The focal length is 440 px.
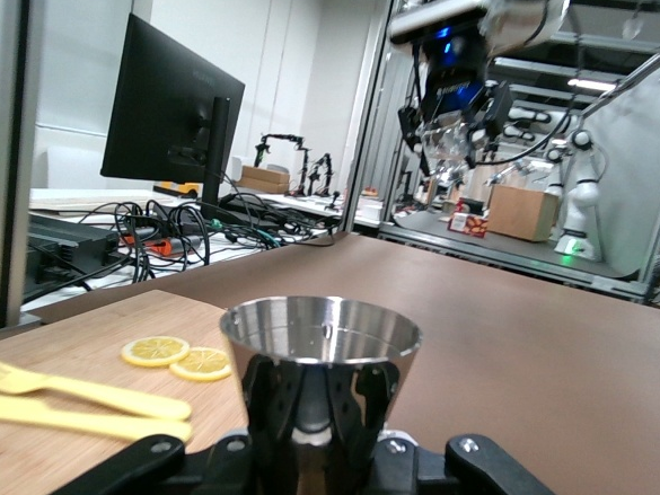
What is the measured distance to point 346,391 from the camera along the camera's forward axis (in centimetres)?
8.6

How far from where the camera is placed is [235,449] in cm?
11.6

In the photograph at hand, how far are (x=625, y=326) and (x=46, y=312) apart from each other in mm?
1092

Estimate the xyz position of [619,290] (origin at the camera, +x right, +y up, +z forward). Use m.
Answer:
(1.234, -0.183, 1.801)

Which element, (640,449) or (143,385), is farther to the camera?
(640,449)

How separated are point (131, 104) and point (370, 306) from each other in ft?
3.00

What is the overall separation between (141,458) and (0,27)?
39.6 cm

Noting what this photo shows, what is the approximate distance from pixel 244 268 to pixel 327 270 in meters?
0.20

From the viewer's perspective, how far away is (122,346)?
406mm

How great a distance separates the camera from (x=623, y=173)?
2397 mm

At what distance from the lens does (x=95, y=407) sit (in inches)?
12.16

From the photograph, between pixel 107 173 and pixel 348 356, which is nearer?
pixel 348 356

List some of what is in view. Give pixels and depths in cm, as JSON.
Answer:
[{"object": "jigger", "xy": [320, 361], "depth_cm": 8.4}]

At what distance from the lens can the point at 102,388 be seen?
12.72 inches

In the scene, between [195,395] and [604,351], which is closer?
[195,395]

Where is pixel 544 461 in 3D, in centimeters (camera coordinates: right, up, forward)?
(19.1, -19.1, 37.9)

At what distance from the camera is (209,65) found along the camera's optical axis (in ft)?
3.74

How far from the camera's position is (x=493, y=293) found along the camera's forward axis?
1.03 meters
